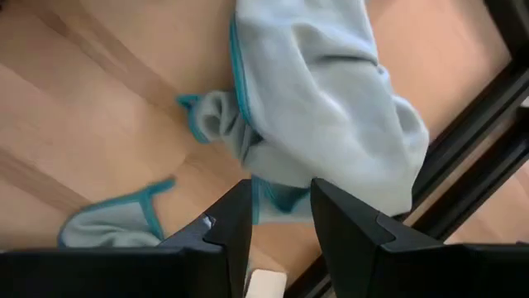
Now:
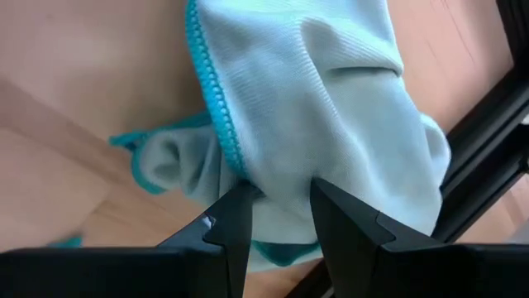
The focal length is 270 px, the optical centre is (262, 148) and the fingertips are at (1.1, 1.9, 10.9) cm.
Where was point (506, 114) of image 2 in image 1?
[506, 96]
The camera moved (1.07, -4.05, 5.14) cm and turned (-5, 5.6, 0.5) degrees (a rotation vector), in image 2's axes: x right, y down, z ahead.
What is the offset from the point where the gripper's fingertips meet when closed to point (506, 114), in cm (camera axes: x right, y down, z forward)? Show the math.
Match in image 1: (506, 96)
Lens distortion: small
With the camera's turn undone = (506, 96) rotated by (5, -5.6, -0.5) degrees = (465, 74)
Disparity in x = 465 - 506 = -41 px
Pixels from centre = 465 - 262 = 203 px
Depth = (focal length * move right - pixels from centre * move ahead) / disparity = (270 * 1.07 - 203 * 5.14) / (-41) = (288.9 - 1043.42) / (-41) = -754.52 / (-41) = 18.4 cm
Right of the camera ≈ 16.9 cm
Down from the camera ≈ -2.3 cm
From the fingertips = (right, down, depth) - fingertips = (16.9, -2.3, 18.4) - (1.1, 1.9, 10.9) = (15.8, -4.2, 7.5) cm
Is that point where the fingertips would close? no
